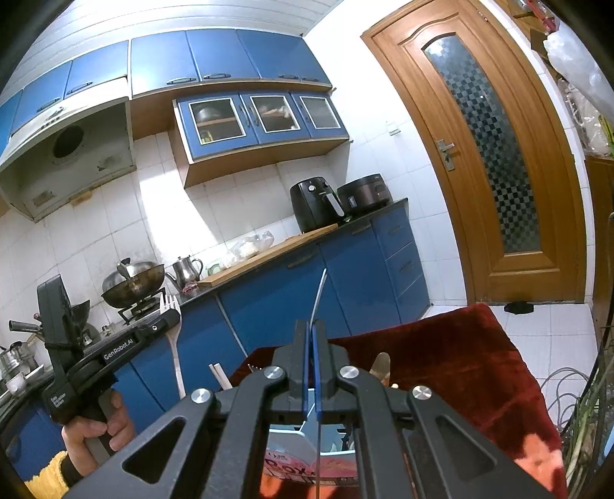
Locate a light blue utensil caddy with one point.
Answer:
[303, 430]

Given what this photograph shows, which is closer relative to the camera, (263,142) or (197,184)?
(263,142)

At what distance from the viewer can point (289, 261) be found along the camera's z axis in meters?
0.90

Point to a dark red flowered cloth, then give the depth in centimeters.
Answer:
(441, 346), 32.9 centimeters

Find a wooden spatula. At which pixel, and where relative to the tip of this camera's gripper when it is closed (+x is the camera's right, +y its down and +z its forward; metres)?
(382,365), offset (0.054, 0.037, 0.029)

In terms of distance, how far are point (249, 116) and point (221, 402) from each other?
131.2cm

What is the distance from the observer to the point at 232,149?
98.8 cm

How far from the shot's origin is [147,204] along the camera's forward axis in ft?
3.32

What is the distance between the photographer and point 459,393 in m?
0.22

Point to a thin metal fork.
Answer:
(316,301)

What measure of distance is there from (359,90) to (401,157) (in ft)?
1.82

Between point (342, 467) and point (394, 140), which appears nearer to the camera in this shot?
point (342, 467)

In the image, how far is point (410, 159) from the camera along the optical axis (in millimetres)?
1226

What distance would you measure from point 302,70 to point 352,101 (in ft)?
1.34

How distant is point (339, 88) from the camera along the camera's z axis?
1.31 m

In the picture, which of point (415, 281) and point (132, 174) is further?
point (415, 281)

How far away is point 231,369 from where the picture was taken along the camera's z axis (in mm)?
740

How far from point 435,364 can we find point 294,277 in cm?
66.6

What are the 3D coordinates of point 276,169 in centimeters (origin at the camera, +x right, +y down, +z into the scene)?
(-20.8, -64.5, 146.1)

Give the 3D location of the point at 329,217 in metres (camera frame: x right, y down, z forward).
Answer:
(0.114, -0.265, 1.248)

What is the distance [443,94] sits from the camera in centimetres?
86.1
